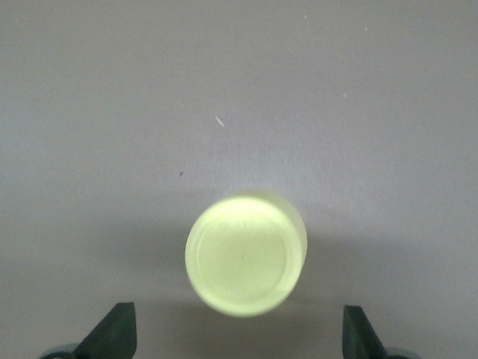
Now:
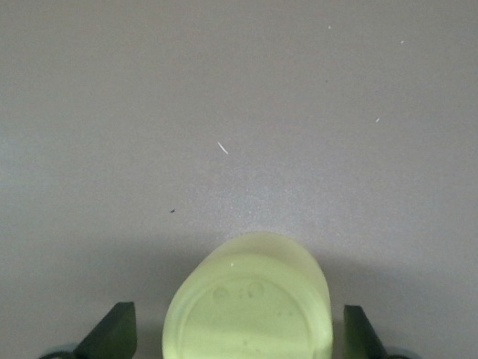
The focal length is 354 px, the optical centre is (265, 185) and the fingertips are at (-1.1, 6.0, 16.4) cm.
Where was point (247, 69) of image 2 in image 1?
[238, 54]
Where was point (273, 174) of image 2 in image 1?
[261, 142]
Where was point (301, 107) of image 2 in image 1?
[283, 85]
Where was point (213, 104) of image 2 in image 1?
[210, 84]
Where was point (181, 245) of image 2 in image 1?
[190, 200]
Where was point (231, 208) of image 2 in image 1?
[228, 170]
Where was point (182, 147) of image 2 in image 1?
[186, 121]
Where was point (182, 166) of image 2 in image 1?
[187, 137]
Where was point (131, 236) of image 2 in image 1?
[149, 194]
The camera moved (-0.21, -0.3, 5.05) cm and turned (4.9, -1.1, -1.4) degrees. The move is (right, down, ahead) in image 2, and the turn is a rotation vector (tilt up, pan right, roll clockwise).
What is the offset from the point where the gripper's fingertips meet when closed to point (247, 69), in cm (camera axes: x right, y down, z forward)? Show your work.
In image 1: (238, 54)
Lens distortion: small
Corrected for the turn = (238, 54) rotated by (-4.9, 1.1, 1.4) degrees = (248, 87)
Parallax in y = 87 - 69 = 18 px
Pixels from centre = 87 - 185 = -98 px
Depth = (focal length · move down - pixels from centre · move ahead) / parallax = (354 · (-0.3) - (-98) · 5.05) / 18 = (-106.2 - (-494.9)) / 18 = 388.7 / 18 = 21.6 cm
Right of the camera = (x - centre x) · depth / focal length = (247 - 265) · 21.6 / 354 = -1.1 cm
Down from the camera = (y - centre y) · depth / focal length = (69 - 185) · 21.6 / 354 = -7.1 cm
Offset = (right, down, depth) - fingertips = (-1.1, -7.1, 21.6) - (-1.1, 6.0, 16.4) = (0.0, -13.1, 5.2) cm
Would the fingertips close on that exact spot? no
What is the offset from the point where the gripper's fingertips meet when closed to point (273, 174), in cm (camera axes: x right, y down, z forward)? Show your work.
In image 1: (261, 142)
Lens distortion: small
Corrected for the turn = (261, 142) rotated by (-4.9, 1.1, 1.4) degrees = (268, 172)
Parallax in x = 268 - 273 = -5 px, too small to triangulate
Depth by eye ≈ 20.5 cm
Right of the camera = (x - centre x) · depth / focal length = (273 - 265) · 20.5 / 354 = 0.5 cm
Down from the camera = (y - centre y) · depth / focal length = (174 - 185) · 20.5 / 354 = -0.6 cm
Offset = (right, down, depth) - fingertips = (0.5, -0.6, 20.5) - (-1.1, 6.0, 16.4) = (1.6, -6.6, 4.1) cm
Would the fingertips close on that exact spot? no
